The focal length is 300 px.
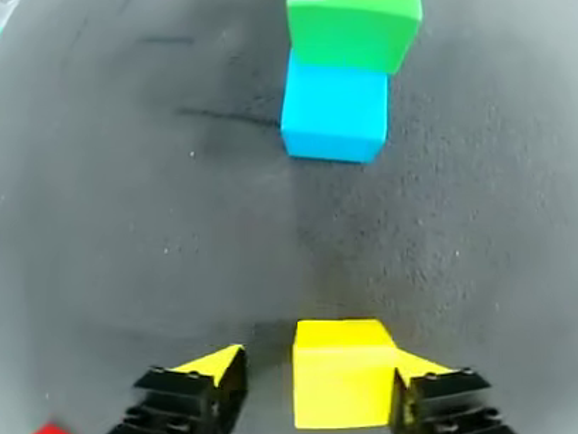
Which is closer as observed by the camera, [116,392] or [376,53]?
[376,53]

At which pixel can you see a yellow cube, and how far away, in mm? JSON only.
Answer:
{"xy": [340, 373], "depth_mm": 78}

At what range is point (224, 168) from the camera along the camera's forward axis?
0.376ft

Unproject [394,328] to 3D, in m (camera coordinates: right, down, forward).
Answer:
(0.041, 0.044, 0.106)

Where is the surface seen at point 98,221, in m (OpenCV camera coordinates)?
(-0.089, 0.001, 0.119)

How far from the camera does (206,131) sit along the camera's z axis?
0.380ft

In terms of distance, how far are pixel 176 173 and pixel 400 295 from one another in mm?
102

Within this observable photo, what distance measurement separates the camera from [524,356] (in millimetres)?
99

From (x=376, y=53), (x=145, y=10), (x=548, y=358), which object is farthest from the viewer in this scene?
(x=145, y=10)

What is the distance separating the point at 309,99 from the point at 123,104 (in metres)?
0.096

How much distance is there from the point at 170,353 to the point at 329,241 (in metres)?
0.084

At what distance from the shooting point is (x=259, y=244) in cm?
11.2

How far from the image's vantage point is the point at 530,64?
0.104 meters

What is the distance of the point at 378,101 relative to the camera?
80 millimetres

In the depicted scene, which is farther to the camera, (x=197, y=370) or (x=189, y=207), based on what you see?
(x=189, y=207)

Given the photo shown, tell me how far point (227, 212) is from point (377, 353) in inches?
2.92

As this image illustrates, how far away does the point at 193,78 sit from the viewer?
0.117m

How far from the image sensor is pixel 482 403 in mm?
55
